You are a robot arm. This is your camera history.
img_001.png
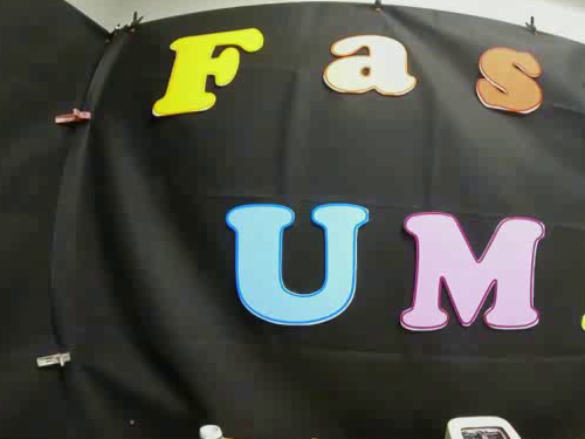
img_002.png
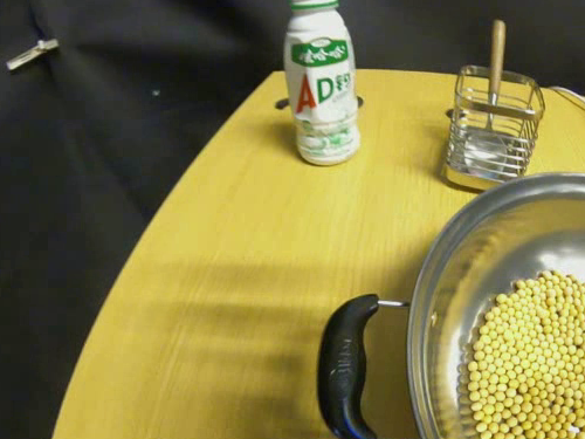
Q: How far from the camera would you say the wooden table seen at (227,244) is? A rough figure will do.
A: 30 cm
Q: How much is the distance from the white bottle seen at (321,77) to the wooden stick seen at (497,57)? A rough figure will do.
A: 17 cm
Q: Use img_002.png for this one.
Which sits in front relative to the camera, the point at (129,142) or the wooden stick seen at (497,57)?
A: the wooden stick seen at (497,57)
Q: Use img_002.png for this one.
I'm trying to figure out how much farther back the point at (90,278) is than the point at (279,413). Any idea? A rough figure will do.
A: 47 cm
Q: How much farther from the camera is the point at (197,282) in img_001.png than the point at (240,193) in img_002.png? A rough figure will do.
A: 57 cm
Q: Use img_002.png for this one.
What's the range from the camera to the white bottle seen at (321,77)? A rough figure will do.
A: 30 cm
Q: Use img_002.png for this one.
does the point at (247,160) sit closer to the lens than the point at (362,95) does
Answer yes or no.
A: yes
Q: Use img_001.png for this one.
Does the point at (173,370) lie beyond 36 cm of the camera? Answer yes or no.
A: yes
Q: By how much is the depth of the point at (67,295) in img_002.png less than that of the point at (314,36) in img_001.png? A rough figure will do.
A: 38 cm
